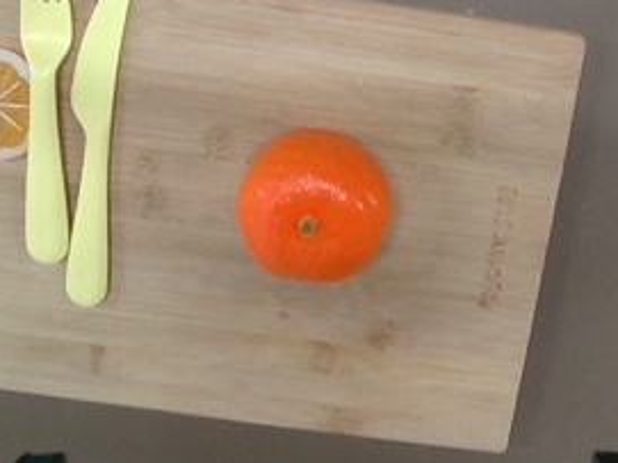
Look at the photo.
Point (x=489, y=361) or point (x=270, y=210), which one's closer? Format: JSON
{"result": "point (x=270, y=210)"}
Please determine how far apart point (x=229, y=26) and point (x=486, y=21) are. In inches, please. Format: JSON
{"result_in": 5.1}
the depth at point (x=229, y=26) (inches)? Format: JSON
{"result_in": 17.3}
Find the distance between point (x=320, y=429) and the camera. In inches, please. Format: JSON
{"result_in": 20.0}
